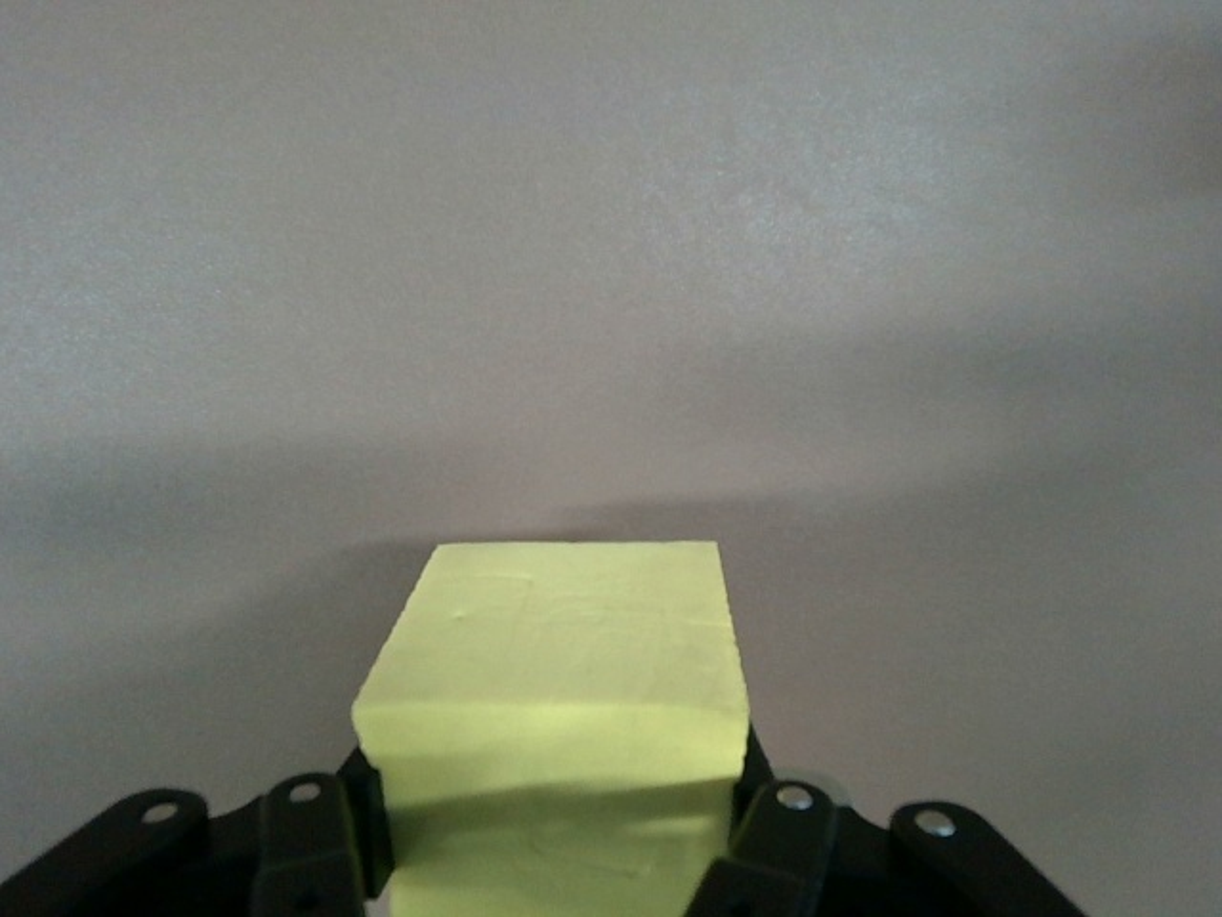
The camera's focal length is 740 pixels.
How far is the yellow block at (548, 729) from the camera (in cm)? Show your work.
True size ≈ 6.2 cm
Endpoints: (358, 729), (745, 729)
Apparent size = 745 - 358 = 387 px
Distance from the camera = focal length * true size / apparent size = 740 * 6.2 / 387 = 11.9 cm
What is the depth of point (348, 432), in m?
0.217
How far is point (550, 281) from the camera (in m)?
0.217
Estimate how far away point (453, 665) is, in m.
0.127
